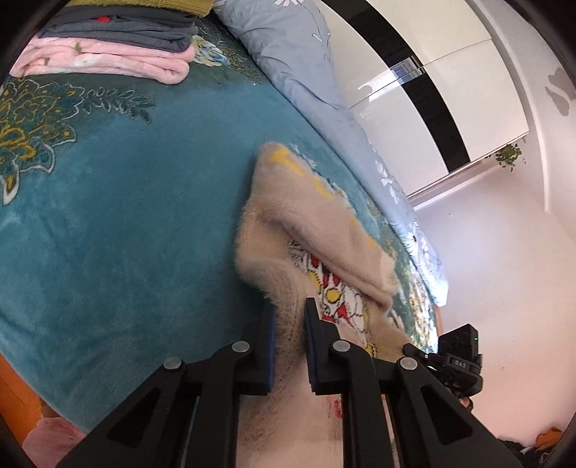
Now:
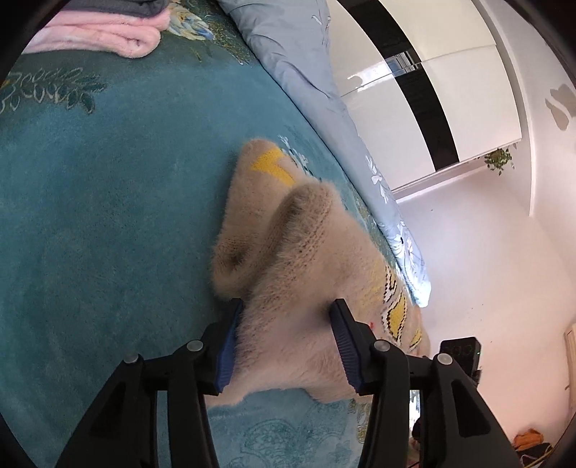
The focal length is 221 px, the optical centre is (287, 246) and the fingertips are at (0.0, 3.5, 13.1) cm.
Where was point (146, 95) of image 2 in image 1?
[184, 111]
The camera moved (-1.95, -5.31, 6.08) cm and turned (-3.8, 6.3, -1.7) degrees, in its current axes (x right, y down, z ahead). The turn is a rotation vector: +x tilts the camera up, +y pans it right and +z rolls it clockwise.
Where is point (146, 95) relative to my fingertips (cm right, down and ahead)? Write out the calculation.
Match in image 1: (184, 111)
Lens distortion: too large to triangulate
Depth ≈ 14.4 cm
Right of the camera ≈ -13.8 cm
Down from the camera ≈ -14.8 cm
From the fingertips = (right, down, depth) - fingertips = (-13.8, -14.8, 14.4) - (0.0, 3.5, 13.1) = (-13.8, -18.3, 1.3) cm
If I closed now, would that point be between the fingertips? no
